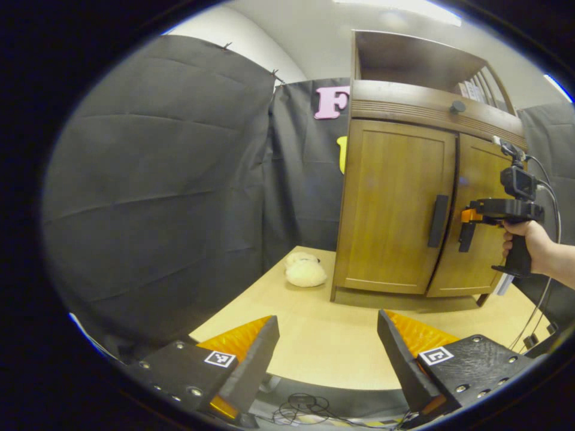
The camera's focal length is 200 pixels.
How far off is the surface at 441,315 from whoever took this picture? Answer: 34.8 cm
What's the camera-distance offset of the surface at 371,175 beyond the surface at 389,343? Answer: 26.0 cm
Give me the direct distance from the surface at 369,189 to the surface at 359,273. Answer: 22.4 cm
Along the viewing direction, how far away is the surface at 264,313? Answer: 48.5 cm
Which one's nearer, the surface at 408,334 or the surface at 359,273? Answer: The surface at 408,334
